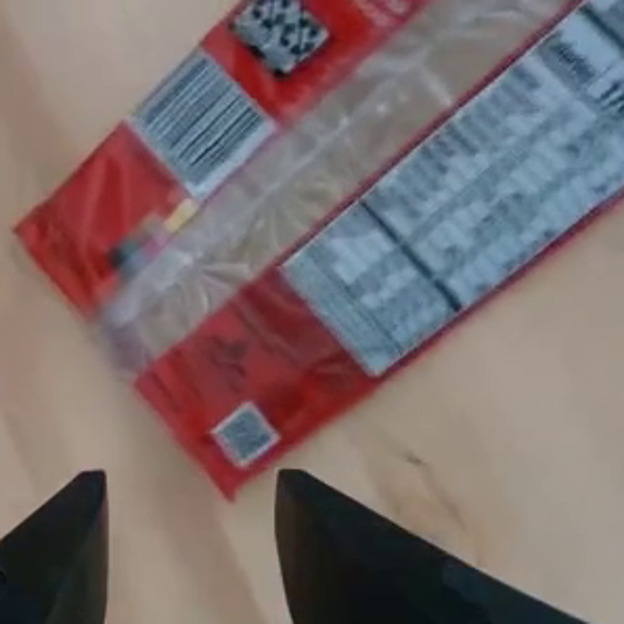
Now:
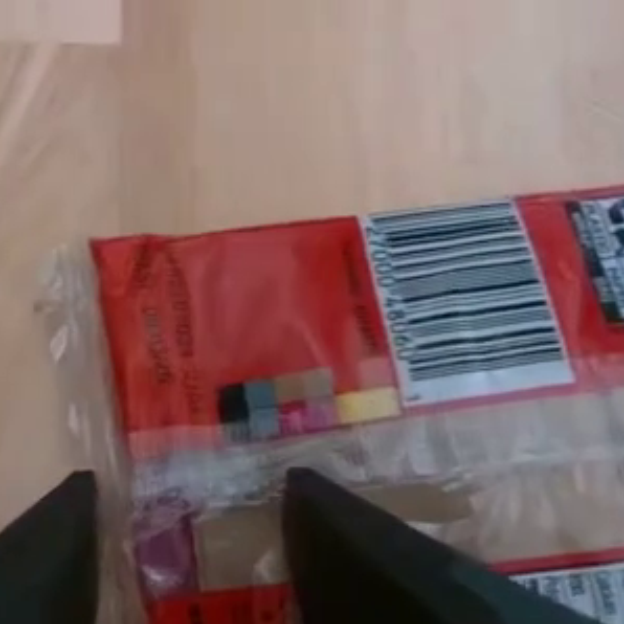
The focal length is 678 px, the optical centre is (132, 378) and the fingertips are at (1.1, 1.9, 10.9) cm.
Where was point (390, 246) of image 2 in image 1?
[150, 121]
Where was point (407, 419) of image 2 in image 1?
[203, 209]
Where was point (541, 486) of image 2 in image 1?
[282, 200]
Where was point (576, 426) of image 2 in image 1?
[287, 153]
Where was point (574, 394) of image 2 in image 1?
[279, 135]
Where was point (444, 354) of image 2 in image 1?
[205, 162]
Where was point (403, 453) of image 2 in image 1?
[208, 229]
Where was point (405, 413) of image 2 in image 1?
[201, 207]
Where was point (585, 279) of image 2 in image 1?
[256, 64]
